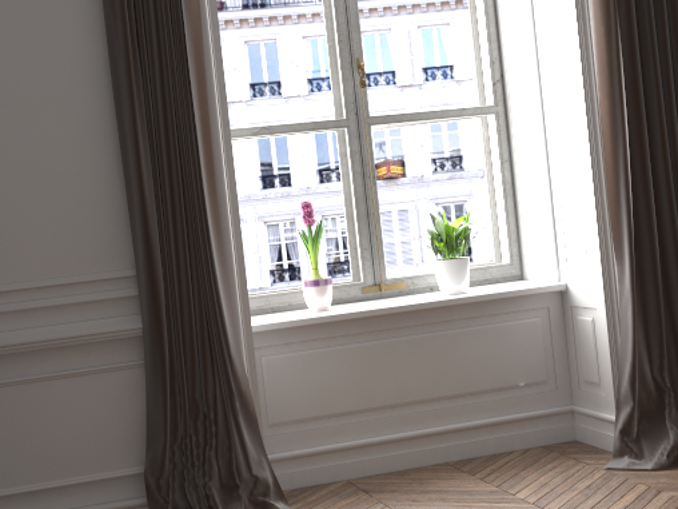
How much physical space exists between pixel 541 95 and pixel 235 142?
327 centimetres

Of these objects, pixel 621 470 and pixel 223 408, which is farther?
pixel 621 470

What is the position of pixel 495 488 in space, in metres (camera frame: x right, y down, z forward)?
(0.59, 0.89, 4.54)

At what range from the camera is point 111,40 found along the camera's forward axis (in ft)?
13.7

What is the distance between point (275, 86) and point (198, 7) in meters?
3.89

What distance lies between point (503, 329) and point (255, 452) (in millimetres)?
1368

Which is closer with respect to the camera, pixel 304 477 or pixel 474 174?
pixel 304 477

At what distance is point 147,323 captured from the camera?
13.8ft

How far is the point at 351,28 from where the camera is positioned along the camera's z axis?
522cm

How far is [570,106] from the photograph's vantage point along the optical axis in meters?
4.94

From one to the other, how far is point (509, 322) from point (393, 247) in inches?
126

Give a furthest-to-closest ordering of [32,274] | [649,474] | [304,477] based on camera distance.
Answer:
[304,477]
[649,474]
[32,274]

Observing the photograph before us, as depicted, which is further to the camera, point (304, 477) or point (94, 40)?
point (304, 477)

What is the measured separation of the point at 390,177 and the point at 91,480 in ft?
14.6

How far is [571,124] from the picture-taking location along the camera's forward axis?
495cm

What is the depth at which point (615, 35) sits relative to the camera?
471 cm

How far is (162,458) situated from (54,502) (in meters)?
0.43

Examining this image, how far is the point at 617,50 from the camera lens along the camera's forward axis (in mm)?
4709

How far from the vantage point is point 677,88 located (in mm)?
4852

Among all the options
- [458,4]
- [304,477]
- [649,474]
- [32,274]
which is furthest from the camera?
[458,4]

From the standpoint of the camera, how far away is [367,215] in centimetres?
527

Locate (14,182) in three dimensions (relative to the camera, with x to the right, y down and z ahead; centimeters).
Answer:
(-116, -26, 415)

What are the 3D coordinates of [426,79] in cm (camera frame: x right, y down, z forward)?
(61, -122, 828)
